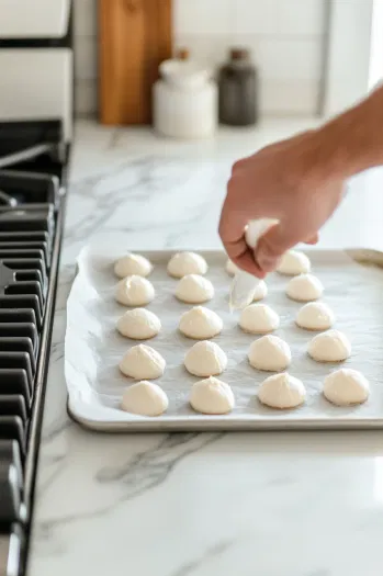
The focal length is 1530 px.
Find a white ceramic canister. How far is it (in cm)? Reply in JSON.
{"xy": [184, 100], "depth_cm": 269.3}
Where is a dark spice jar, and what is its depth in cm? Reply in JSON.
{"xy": [238, 90], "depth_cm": 274.9}
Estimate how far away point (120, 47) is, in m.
2.74
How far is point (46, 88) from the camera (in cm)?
262.8
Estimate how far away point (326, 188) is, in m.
1.72
